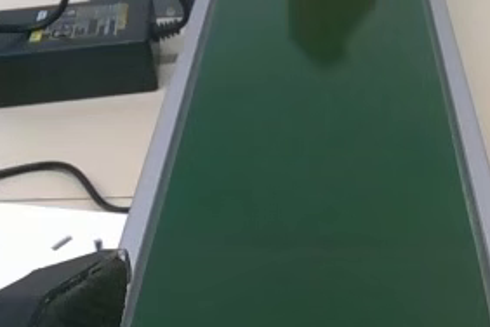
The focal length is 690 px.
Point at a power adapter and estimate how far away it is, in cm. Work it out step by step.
Pixel: (94, 53)
Opposite edges: (61, 18), (70, 99)
Apparent span = sqrt((70 - 61)^2 + (99 - 18)^2) = 81 px
Physical span ≈ 4.4 cm
Depth = focal length * physical span / apparent span = 690 * 4.4 / 81 = 37.5 cm
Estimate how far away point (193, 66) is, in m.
0.239
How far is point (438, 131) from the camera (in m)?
0.203
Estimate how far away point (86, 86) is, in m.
0.362
